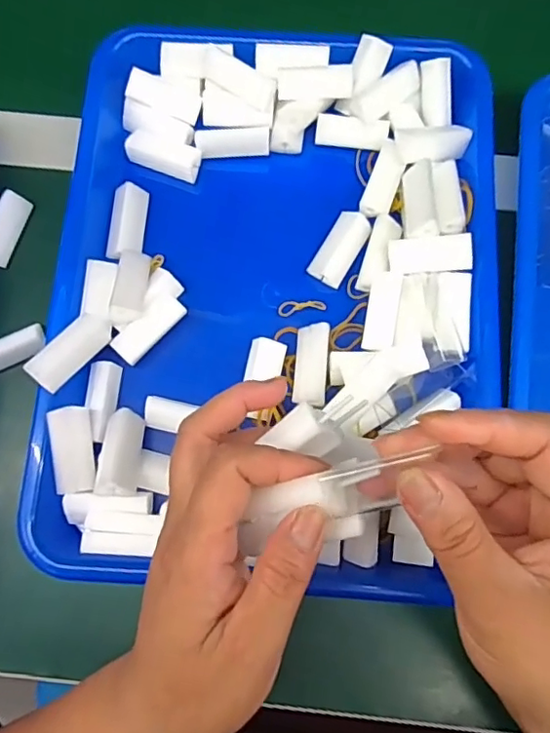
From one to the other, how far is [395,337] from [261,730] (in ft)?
0.746

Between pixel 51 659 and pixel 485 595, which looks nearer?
pixel 485 595

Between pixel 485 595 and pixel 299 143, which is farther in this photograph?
pixel 299 143

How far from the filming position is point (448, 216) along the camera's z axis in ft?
1.055

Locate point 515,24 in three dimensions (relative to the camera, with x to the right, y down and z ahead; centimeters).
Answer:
(38.5, -54.8, 89.2)

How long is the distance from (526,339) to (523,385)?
2.6cm

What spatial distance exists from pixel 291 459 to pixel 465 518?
0.212 ft

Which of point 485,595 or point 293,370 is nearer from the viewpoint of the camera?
point 485,595

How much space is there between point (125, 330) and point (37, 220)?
0.107 metres

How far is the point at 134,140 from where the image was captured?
0.347 m

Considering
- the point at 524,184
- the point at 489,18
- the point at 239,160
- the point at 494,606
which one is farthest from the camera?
the point at 489,18

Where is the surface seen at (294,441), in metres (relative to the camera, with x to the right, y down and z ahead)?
(0.008, 0.030, 0.221)

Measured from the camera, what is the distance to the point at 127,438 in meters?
0.296

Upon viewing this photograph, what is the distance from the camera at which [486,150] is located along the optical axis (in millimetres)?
336

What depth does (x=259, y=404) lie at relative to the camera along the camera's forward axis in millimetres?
240

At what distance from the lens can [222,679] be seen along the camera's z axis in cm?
19.1

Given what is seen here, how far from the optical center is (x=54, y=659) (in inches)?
11.67

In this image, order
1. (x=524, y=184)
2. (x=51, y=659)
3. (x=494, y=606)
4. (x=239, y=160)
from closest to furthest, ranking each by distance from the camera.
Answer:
(x=494, y=606) → (x=51, y=659) → (x=524, y=184) → (x=239, y=160)

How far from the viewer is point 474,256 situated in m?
0.317

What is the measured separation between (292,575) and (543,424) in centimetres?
10.0

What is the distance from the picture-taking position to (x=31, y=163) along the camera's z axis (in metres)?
0.362

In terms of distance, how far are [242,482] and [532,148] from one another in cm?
27.6

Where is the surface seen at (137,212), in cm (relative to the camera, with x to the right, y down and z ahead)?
(-8.5, -9.5, 34.2)
